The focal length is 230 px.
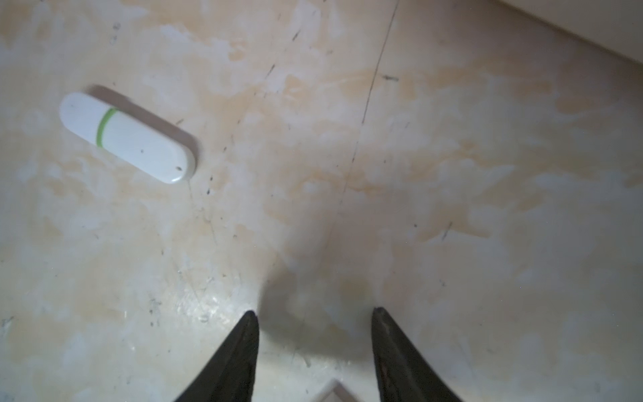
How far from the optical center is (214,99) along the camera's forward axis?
9.8 centimetres

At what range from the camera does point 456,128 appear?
9.1cm

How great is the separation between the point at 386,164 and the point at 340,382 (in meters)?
0.091

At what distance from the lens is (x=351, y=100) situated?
0.094 meters

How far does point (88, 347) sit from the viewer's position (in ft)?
0.351

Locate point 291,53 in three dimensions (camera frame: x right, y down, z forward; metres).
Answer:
(-0.009, -0.055, 0.095)

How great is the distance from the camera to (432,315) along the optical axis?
0.095 m

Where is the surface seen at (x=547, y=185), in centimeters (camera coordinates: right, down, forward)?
(9.4, -0.3, 9.0)

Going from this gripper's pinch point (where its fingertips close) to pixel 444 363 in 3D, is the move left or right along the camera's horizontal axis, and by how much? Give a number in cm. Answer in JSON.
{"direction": "right", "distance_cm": 5.5}

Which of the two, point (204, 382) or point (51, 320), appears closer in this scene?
point (204, 382)

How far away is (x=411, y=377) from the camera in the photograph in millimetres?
61

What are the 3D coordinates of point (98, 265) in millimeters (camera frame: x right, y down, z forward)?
(-100, 31, 105)

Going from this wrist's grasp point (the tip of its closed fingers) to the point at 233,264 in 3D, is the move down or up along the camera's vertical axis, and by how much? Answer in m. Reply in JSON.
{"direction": "up", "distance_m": 0.022}

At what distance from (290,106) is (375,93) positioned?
0.036 meters

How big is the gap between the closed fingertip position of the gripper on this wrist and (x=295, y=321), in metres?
0.010

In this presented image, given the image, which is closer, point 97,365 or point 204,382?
point 204,382

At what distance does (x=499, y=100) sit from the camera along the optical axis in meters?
0.090

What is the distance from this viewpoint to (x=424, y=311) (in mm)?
95

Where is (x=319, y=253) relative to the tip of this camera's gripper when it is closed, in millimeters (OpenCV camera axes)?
(2, -27, 2)

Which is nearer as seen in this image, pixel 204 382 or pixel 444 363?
pixel 204 382

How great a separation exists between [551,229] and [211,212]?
14.2 cm

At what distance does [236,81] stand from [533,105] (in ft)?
0.398

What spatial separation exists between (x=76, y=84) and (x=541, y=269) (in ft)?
0.703

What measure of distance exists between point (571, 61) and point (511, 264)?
3.05 inches

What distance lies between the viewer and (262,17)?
0.095 meters
